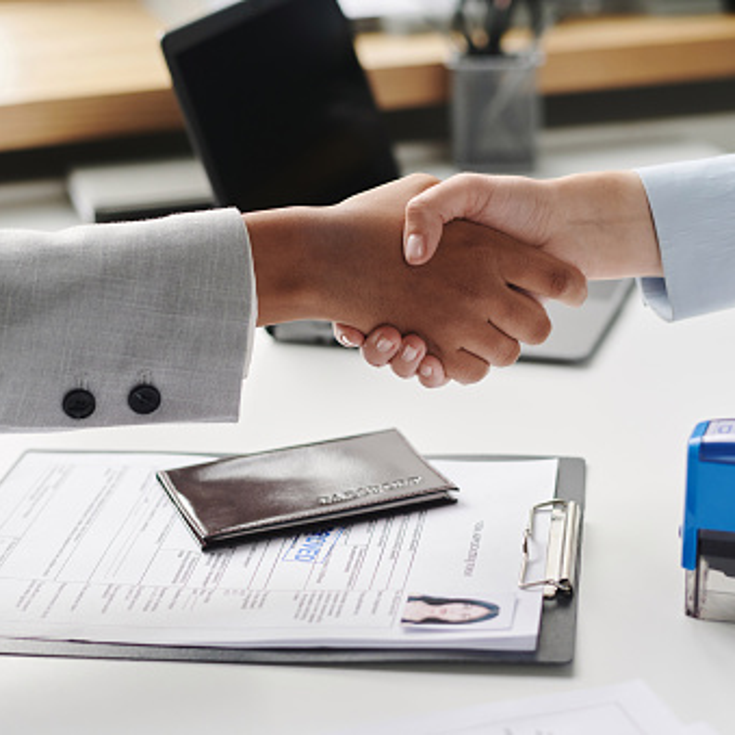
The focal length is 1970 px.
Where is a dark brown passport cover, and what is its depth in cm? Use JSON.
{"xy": [302, 486], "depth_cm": 100.0}
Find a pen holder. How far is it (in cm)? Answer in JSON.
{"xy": [495, 111], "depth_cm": 167.7}
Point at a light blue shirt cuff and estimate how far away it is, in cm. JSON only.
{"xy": [707, 237], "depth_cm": 109.7}
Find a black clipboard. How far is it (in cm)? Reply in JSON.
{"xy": [549, 632], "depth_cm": 88.6}
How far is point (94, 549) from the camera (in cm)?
96.3
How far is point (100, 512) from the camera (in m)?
1.00
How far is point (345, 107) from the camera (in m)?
1.44
